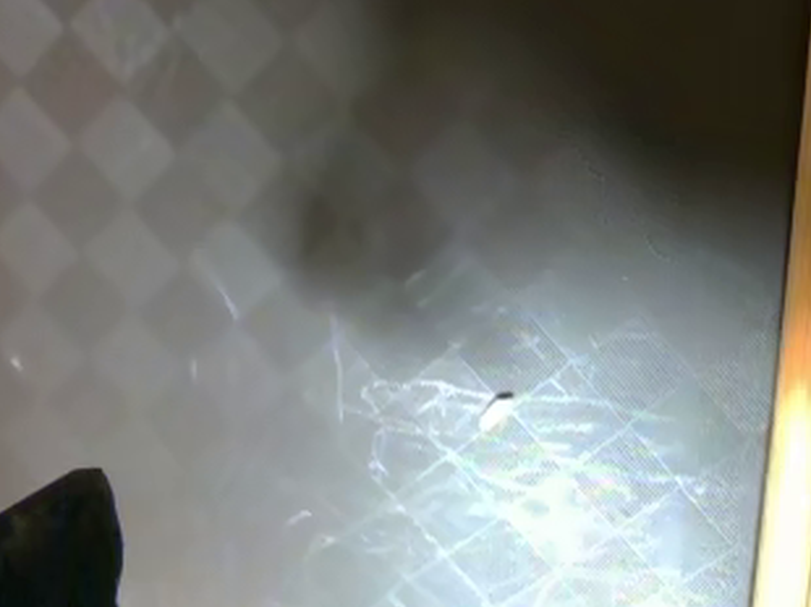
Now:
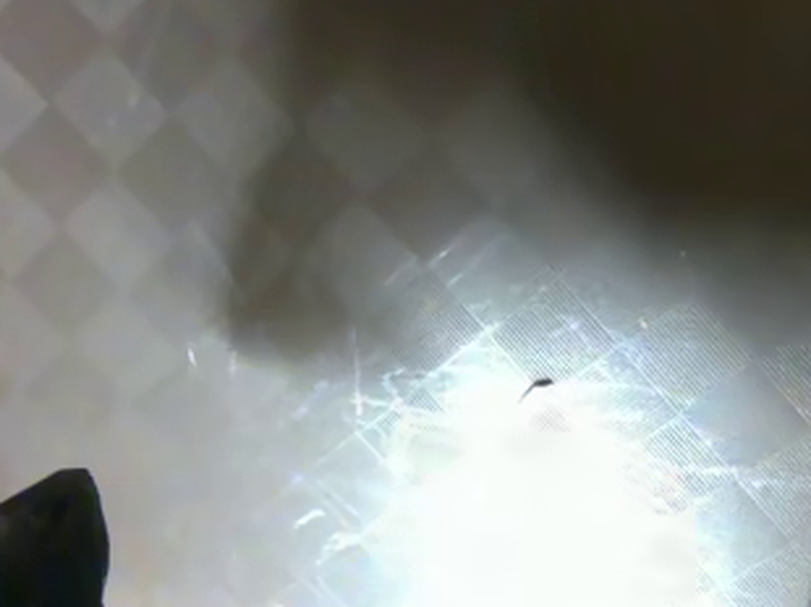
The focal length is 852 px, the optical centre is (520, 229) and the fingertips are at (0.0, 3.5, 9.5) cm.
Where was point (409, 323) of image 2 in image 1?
[385, 339]
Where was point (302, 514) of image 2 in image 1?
[291, 514]
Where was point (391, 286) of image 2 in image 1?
[368, 305]
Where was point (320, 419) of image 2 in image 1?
[306, 427]
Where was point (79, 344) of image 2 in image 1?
[95, 357]
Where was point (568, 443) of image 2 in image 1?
[528, 451]
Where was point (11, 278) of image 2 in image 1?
[37, 298]
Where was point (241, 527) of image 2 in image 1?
[237, 526]
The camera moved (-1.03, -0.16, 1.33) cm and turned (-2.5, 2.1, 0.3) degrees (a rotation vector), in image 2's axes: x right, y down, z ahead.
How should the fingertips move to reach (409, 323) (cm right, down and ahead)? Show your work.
Match in image 1: (385, 339)
Lens distortion: small
Corrected for the turn = (385, 339) rotated by (2.5, -2.1, -0.3) degrees = (354, 303)
Parallax in x = 354 - 409 = -55 px
Pixels from centre = 354 - 520 = -166 px
Depth = (focal length * move right - pixels from centre * move ahead) / parallax = (852 * (-1.03) - (-166) * 1.33) / (-55) = (-877.56 - (-220.78)) / (-55) = -656.78 / (-55) = 11.9 cm
Right of the camera = (x - centre x) * depth / focal length = (409 - 520) * 11.9 / 852 = -1.6 cm
Down from the camera = (y - centre y) * depth / focal length = (323 - 229) * 11.9 / 852 = 1.3 cm
Offset = (right, down, depth) - fingertips = (-1.6, 1.3, 11.9) - (0.0, 3.5, 9.5) = (-1.6, -2.2, 2.4) cm
Between the fingers? no
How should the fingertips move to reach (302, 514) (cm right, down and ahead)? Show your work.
Match in image 1: (291, 514)
Lens distortion: small
Corrected for the turn = (291, 514) rotated by (2.5, -2.1, -0.3) degrees = (262, 477)
Parallax in x = 262 - 302 = -40 px
Pixels from centre = 262 - 520 = -258 px
Depth = (focal length * move right - pixels from centre * move ahead) / parallax = (852 * (-1.03) - (-258) * 1.33) / (-40) = (-877.56 - (-343.14)) / (-40) = -534.42 / (-40) = 13.4 cm
Right of the camera = (x - centre x) * depth / focal length = (302 - 520) * 13.4 / 852 = -3.4 cm
Down from the camera = (y - centre y) * depth / focal length = (514 - 229) * 13.4 / 852 = 4.5 cm
Offset = (right, down, depth) - fingertips = (-3.4, 4.5, 13.4) - (0.0, 3.5, 9.5) = (-3.4, 1.0, 3.9) cm
Between the fingers? no
